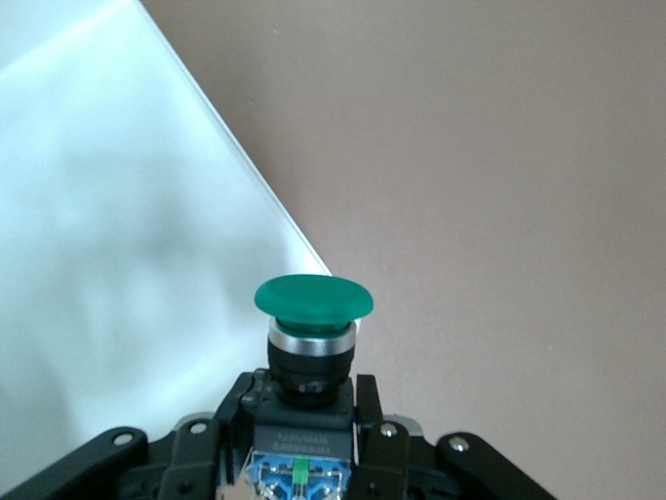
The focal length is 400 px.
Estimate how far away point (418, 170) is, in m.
0.32
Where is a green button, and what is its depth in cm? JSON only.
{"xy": [310, 304], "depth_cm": 13.0}
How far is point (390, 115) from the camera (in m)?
0.32
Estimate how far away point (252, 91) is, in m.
0.31
